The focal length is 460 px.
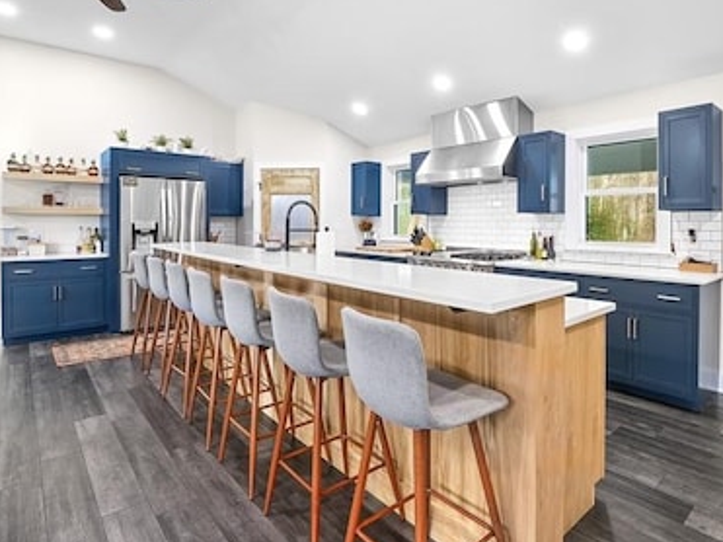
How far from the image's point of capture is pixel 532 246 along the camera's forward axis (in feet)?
13.7

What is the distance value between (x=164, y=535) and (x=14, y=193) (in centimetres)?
507

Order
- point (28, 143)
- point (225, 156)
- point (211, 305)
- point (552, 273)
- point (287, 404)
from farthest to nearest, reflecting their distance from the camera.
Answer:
point (225, 156)
point (28, 143)
point (552, 273)
point (211, 305)
point (287, 404)

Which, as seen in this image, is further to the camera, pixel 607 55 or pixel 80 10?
pixel 80 10

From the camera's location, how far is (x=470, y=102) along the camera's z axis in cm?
441

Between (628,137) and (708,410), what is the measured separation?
2.20 meters

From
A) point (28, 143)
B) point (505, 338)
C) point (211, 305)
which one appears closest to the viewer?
point (505, 338)

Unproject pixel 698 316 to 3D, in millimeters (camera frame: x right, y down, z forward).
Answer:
(2202, 296, 2699)

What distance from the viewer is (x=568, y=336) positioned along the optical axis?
1.66 meters

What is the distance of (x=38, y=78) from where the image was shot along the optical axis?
5678mm

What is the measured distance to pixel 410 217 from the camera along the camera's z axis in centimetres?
599

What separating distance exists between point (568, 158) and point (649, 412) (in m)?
2.24

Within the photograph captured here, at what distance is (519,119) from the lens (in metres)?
4.05

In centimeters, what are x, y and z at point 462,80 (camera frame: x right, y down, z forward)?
(100, -183, 408)

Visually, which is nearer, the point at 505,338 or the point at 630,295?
the point at 505,338

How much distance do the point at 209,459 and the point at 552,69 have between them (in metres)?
3.64

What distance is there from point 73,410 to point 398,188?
13.8 feet

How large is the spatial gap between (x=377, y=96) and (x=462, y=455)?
4135 millimetres

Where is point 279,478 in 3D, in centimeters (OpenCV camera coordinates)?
(-36, 100, 248)

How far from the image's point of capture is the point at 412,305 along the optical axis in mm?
1945

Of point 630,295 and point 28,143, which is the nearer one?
point 630,295

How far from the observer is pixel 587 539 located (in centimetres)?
182

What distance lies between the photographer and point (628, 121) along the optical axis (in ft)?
11.2
